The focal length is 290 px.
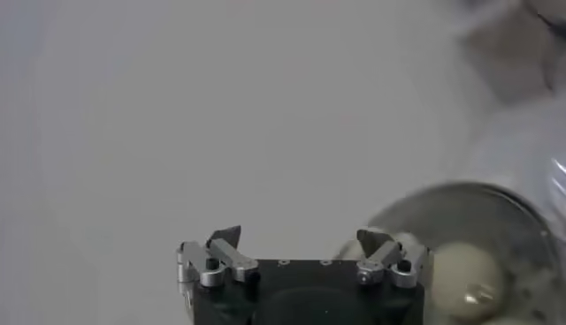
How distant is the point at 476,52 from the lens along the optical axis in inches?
28.37

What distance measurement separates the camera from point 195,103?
0.527m

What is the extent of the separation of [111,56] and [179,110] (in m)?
0.144

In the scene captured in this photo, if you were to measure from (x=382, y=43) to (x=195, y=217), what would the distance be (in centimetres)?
53.7

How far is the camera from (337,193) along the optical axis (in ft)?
1.950

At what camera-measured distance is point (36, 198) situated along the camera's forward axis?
45.4 cm

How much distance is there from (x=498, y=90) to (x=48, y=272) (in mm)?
1025

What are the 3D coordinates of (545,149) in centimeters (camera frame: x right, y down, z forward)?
(62.6, -3.4, 69.1)

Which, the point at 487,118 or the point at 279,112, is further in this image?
the point at 487,118

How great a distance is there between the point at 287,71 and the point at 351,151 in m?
0.209

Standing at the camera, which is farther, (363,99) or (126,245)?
(363,99)

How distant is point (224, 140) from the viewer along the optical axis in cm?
53.7

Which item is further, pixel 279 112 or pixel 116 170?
pixel 279 112

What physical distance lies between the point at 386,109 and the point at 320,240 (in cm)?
31.7

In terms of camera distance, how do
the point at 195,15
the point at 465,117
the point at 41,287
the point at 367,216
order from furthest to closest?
the point at 465,117
the point at 367,216
the point at 195,15
the point at 41,287

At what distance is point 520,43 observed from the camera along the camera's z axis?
740mm

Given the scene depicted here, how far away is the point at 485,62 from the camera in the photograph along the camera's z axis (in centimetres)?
72.8

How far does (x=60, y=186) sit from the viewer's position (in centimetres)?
46.3

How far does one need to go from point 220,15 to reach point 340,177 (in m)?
0.392

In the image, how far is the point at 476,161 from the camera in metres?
0.706

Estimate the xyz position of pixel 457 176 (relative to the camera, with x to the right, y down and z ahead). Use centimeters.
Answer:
(41.3, 2.9, 69.0)

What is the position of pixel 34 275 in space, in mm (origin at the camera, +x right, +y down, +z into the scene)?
(-386, 173, 445)

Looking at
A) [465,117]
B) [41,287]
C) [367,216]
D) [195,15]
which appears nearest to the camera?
[41,287]
